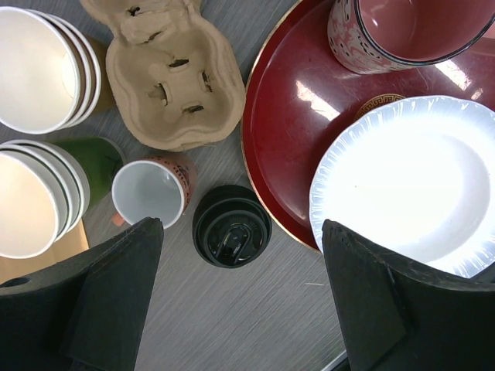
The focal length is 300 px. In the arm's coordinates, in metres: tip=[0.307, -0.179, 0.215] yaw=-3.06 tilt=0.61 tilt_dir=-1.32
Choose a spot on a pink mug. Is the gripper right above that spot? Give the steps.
Pink mug: pixel (427, 22)
Spot straight below the gripper: (263, 155)
Offset right in the picture ≈ 0.142 m
Offset up in the picture ≈ 0.127 m
Picture right, in the arm's axes = (cos(yaw), sin(yaw)) = (cos(-3.06), sin(-3.06)) = (-0.997, -0.082)
Picture up, in the arm's axes = (-sin(yaw), cos(yaw)) = (0.082, -0.997)
Move = offset right × picture right + offset up × picture up = 0.142 × (-0.997, -0.082) + 0.127 × (0.082, -0.997) = (-0.131, -0.138) m
New position = tip + move = (0.307, -0.179) + (-0.131, -0.138) = (0.176, -0.317) m
Distance to move = √((-0.131)² + (-0.138)²) = 0.190 m
Lined up (within 0.02 m)? 0.190 ≥ 0.02, so no
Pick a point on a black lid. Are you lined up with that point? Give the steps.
Black lid: pixel (230, 223)
Spot straight below the gripper: (263, 155)
Offset right in the picture ≈ -0.030 m
Offset up in the picture ≈ -0.065 m
Picture right, in the arm's axes = (cos(yaw), sin(yaw)) = (cos(-3.06), sin(-3.06)) = (-0.997, -0.082)
Picture up, in the arm's axes = (-sin(yaw), cos(yaw)) = (0.082, -0.997)
Move = offset right × picture right + offset up × picture up = -0.030 × (-0.997, -0.082) + (-0.065) × (0.082, -0.997) = (0.025, 0.067) m
New position = tip + move = (0.307, -0.179) + (0.025, 0.067) = (0.332, -0.112) m
Distance to move = √(0.025² + 0.067²) = 0.072 m
Lined up (within 0.02 m)? 0.072 ≥ 0.02, so no
